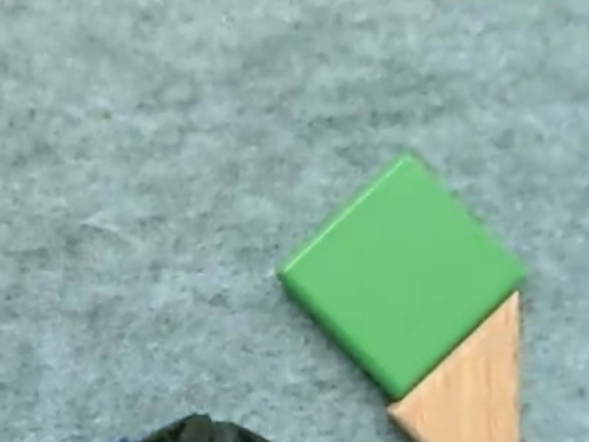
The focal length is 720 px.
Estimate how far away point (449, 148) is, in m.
0.150
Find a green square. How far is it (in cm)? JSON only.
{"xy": [403, 271], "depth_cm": 14.0}
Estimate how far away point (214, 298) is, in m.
0.147
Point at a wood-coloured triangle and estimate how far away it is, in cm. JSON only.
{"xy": [476, 422], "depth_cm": 13.7}
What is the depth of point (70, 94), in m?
0.151
